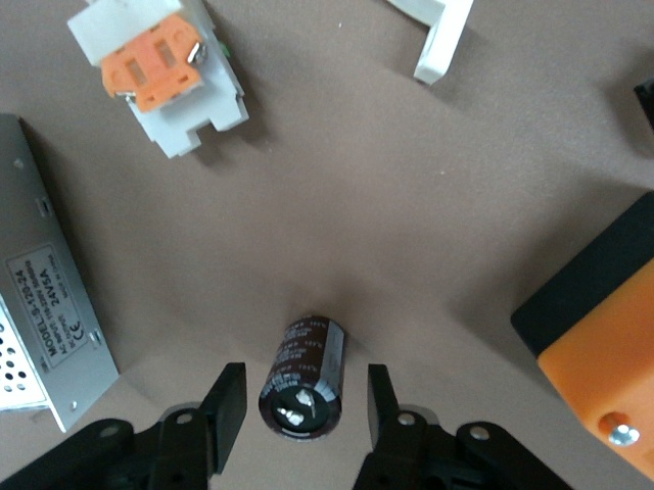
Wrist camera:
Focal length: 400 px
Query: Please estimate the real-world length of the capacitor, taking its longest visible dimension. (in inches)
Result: 1.9 inches.
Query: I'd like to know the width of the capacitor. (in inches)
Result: 1.1 inches.
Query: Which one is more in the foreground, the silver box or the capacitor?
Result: The capacitor.
